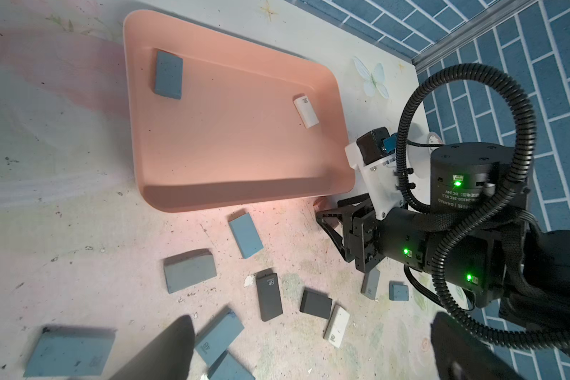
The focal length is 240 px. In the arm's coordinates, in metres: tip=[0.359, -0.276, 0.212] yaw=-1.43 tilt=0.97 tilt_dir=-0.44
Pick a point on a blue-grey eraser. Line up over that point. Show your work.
Blue-grey eraser: pixel (223, 329)
Going straight down, the gripper lands at: (192, 282)
Gap right in the image: about 0.035 m
Gap up in the image: about -0.044 m
Image right, in the arm's axes = (cos(yaw), sin(yaw)) = (cos(-1.43), sin(-1.43)) = (0.140, -0.990)
Image up, in the arm's axes = (-sin(yaw), cos(yaw)) = (0.990, 0.140)
Move = gap right * image right + gap up * image up = 0.035 * (0.140, -0.990) + (-0.044) * (0.990, 0.140) = (-0.039, -0.041) m
Target = tip + move = (0.359, -0.276) + (-0.039, -0.041) = (0.320, -0.317) m
Distance to move = sqrt((-0.039)^2 + (-0.041)^2) = 0.057 m
Lined up to begin with (within 0.02 m)? 0.057 >= 0.02, so no
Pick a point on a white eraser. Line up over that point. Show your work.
White eraser: pixel (302, 104)
Going straight down, the gripper lands at: (192, 282)
Gap right in the image: about 0.125 m
Gap up in the image: about 0.234 m
Image right, in the arm's axes = (cos(yaw), sin(yaw)) = (cos(-1.43), sin(-1.43)) = (0.140, -0.990)
Image up, in the arm's axes = (-sin(yaw), cos(yaw)) = (0.990, 0.140)
Move = gap right * image right + gap up * image up = 0.125 * (0.140, -0.990) + 0.234 * (0.990, 0.140) = (0.249, -0.091) m
Target = tip + move = (0.359, -0.276) + (0.249, -0.091) = (0.608, -0.367) m
Distance to move = sqrt(0.249^2 + (-0.091)^2) = 0.265 m
Lined up to begin with (within 0.02 m)? 0.265 >= 0.02, so no
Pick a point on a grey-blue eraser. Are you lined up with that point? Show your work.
Grey-blue eraser: pixel (245, 232)
Going straight down, the gripper lands at: (192, 282)
Gap right in the image: about 0.049 m
Gap up in the image: about 0.047 m
Image right, in the arm's axes = (cos(yaw), sin(yaw)) = (cos(-1.43), sin(-1.43)) = (0.140, -0.990)
Image up, in the arm's axes = (-sin(yaw), cos(yaw)) = (0.990, 0.140)
Move = gap right * image right + gap up * image up = 0.049 * (0.140, -0.990) + 0.047 * (0.990, 0.140) = (0.053, -0.042) m
Target = tip + move = (0.359, -0.276) + (0.053, -0.042) = (0.412, -0.318) m
Distance to move = sqrt(0.053^2 + (-0.042)^2) = 0.068 m
Lined up (within 0.02 m)? 0.068 >= 0.02, so no
